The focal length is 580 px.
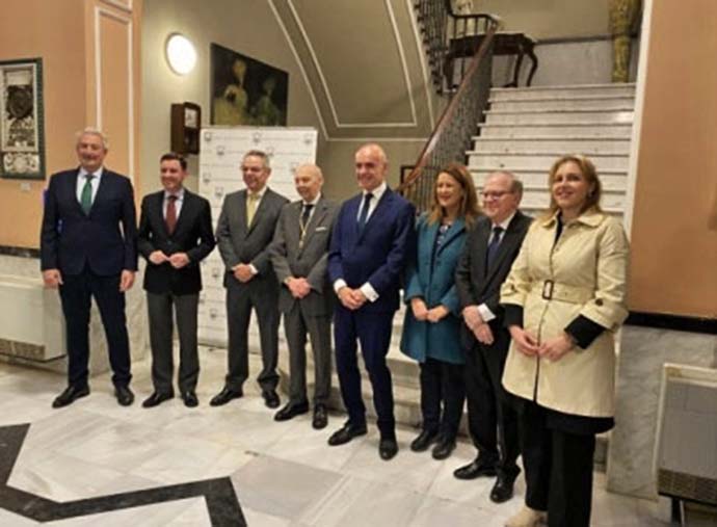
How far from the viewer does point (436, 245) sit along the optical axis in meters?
2.71

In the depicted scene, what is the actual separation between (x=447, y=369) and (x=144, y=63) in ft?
11.2

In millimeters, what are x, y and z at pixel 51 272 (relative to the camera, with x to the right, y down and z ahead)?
(-1771, 54, 3322)

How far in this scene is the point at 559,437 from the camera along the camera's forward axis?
2000 millimetres

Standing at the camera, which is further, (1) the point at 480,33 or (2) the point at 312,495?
(1) the point at 480,33

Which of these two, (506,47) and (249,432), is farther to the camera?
(506,47)

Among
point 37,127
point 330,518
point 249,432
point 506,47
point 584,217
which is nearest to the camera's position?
point 584,217

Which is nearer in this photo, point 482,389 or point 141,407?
point 482,389

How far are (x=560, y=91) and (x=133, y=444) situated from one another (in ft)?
18.4

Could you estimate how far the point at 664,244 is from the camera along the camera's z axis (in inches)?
95.0

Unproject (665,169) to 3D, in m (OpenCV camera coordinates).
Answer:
(1.28, -0.39, 2.39)

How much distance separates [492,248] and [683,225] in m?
0.78

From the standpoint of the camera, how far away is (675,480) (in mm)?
2240

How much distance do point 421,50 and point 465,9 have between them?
1.28m

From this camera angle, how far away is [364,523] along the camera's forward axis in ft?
7.57

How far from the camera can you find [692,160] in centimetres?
235

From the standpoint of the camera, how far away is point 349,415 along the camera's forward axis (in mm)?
3055

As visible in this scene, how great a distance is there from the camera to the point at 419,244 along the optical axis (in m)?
2.78

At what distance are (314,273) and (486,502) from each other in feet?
4.57

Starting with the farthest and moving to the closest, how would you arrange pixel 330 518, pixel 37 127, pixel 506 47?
1. pixel 506 47
2. pixel 37 127
3. pixel 330 518

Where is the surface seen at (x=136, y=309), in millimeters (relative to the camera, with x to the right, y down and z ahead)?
(-1630, 336, 4234)

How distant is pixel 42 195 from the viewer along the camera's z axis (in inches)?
154

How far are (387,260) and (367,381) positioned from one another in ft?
3.68
